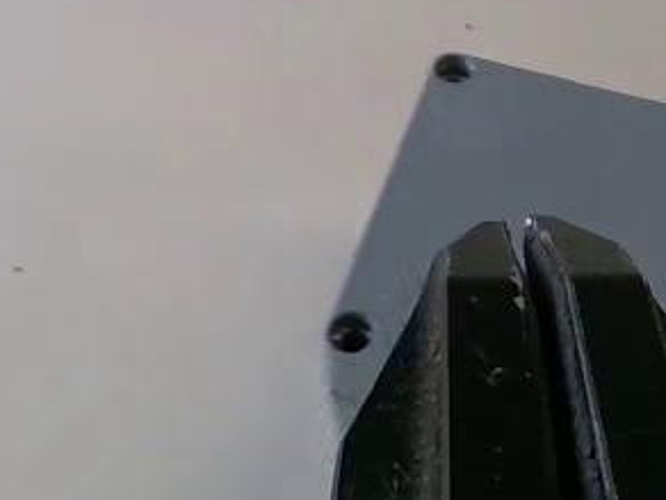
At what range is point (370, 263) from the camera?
0.494ft

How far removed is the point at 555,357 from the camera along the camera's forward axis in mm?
71

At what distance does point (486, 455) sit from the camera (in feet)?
0.202

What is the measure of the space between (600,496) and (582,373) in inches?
0.39

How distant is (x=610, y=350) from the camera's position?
6.7 centimetres

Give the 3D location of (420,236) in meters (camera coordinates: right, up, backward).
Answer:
(0.015, 0.002, -0.151)

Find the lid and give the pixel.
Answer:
[600, 220]

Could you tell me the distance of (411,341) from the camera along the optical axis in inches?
2.90

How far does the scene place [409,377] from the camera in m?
0.070

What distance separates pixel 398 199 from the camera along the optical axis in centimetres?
15.7

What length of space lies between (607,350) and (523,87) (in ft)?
0.387

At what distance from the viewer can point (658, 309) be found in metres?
0.071

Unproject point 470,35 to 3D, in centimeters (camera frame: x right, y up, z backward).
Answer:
(4.2, 6.4, -26.5)
